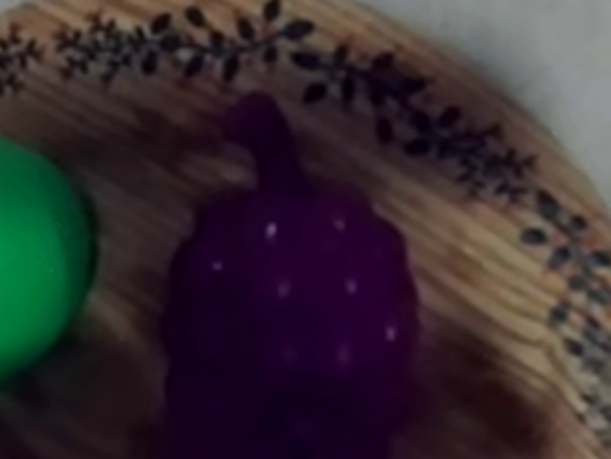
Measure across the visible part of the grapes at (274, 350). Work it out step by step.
Physical size ≈ 6.3 cm
Opposite edges: (166, 307), (408, 403)
Size in pixels = sqrt((408 - 166)^2 + (403 - 307)^2) = 260 px
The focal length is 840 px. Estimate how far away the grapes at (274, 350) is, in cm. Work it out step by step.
Depth = focal length * physical size / size in pixels = 840 * 6.3 / 260 = 20.4 cm
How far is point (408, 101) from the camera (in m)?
0.23
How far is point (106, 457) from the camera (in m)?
0.23
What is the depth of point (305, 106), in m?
0.23
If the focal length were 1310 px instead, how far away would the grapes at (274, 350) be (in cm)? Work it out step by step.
Depth = focal length * physical size / size in pixels = 1310 * 6.3 / 260 = 31.7 cm
